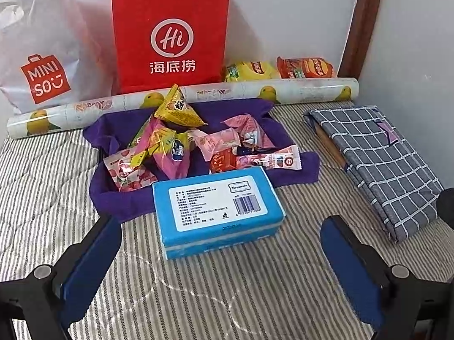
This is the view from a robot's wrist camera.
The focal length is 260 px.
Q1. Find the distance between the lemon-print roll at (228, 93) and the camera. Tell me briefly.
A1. The lemon-print roll at (228, 93) lies at roughly 21 inches from the camera.

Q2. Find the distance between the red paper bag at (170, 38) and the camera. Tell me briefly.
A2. The red paper bag at (170, 38) lies at roughly 19 inches from the camera.

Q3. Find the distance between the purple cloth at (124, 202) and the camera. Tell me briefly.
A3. The purple cloth at (124, 202) lies at roughly 13 inches from the camera.

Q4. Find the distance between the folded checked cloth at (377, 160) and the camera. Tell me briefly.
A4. The folded checked cloth at (377, 160) lies at roughly 18 inches from the camera.

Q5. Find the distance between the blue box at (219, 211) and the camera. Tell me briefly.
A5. The blue box at (219, 211) lies at roughly 12 inches from the camera.

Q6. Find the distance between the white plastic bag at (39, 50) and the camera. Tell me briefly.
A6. The white plastic bag at (39, 50) lies at roughly 14 inches from the camera.

